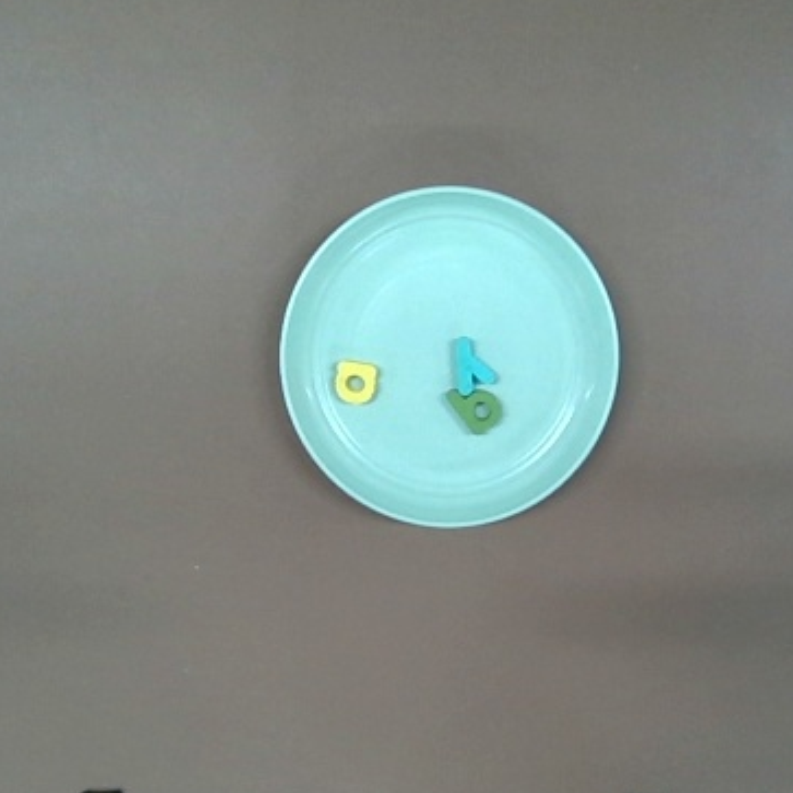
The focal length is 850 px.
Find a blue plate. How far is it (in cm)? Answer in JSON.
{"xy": [429, 269], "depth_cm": 50.1}
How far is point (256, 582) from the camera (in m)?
0.56
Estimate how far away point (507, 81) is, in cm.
48.1
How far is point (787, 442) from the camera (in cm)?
53.3
